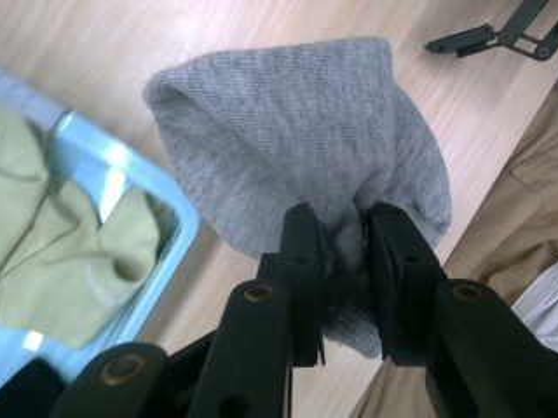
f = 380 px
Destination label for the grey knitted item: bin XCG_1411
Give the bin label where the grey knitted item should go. Bin XCG_1411
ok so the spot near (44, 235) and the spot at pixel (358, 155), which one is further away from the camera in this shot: The spot near (44, 235).
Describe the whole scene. A black gripper holds a grey knitted item over a light wood-grain surface. On the left is a light blue container with pale green fabric in it. Part of another black gripper shows at the top right, and tan clothing is visible along the right edge.
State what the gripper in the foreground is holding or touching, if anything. The gripper is holding a piece of grey knitted fabric that looks like a sock.
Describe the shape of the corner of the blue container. The corner of the blue container is rounded.
